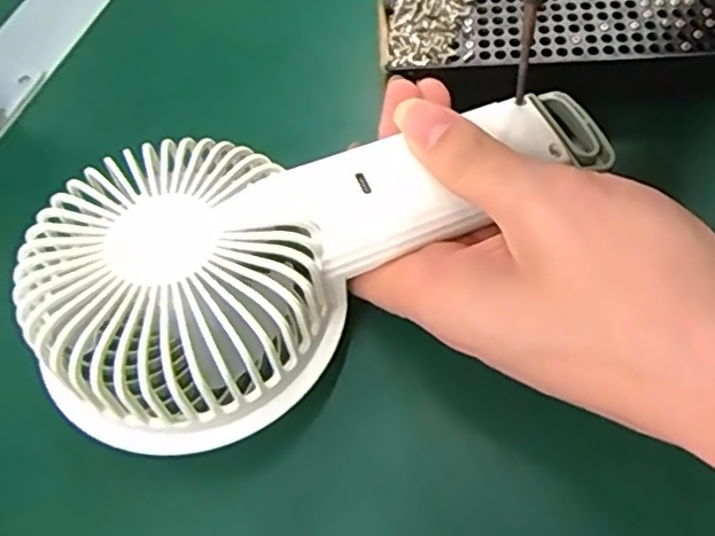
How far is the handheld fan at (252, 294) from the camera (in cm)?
21.3
